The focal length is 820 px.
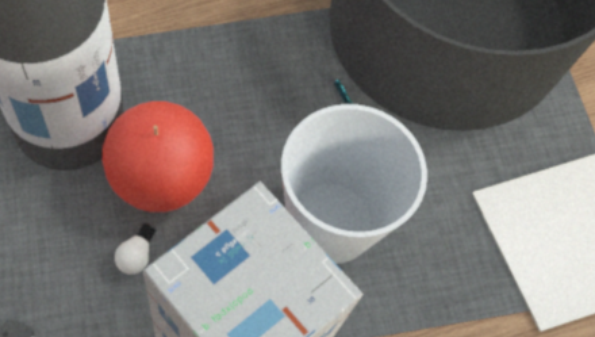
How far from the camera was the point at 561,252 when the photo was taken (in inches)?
24.68

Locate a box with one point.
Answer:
(245,309)

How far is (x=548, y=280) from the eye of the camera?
616 millimetres

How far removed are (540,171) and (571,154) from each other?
0.096ft

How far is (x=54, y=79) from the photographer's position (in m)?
0.491

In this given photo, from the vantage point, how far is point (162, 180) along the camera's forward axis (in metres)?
0.550

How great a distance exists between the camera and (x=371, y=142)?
1.881 ft

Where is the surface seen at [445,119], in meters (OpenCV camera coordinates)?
(0.111, -0.037, 0.646)

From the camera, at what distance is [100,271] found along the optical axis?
0.582 m

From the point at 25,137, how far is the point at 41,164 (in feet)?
0.137

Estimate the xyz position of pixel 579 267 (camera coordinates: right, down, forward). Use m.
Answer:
(0.200, 0.071, 0.624)

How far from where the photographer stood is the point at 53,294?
571 millimetres

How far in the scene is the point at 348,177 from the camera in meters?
0.616
